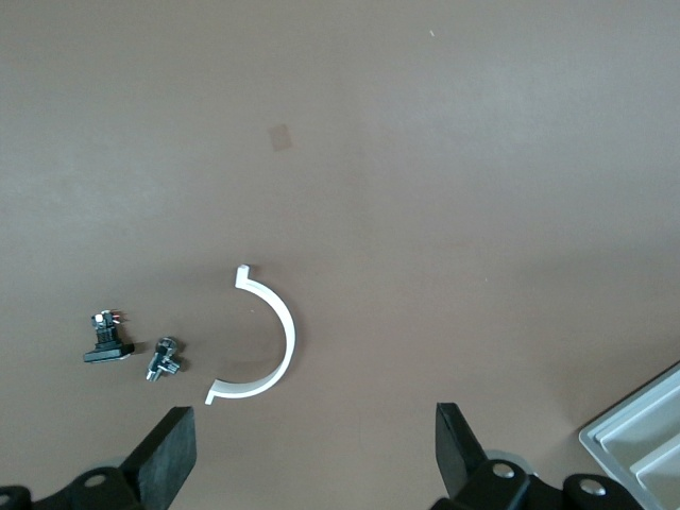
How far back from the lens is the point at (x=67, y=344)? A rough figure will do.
Close to 56 cm.

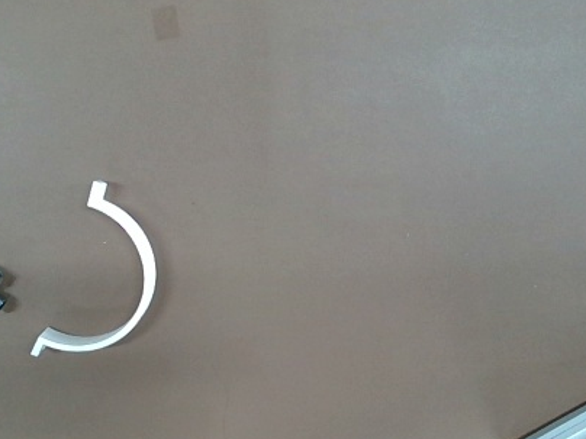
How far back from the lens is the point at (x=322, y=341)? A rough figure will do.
Close to 59 cm.

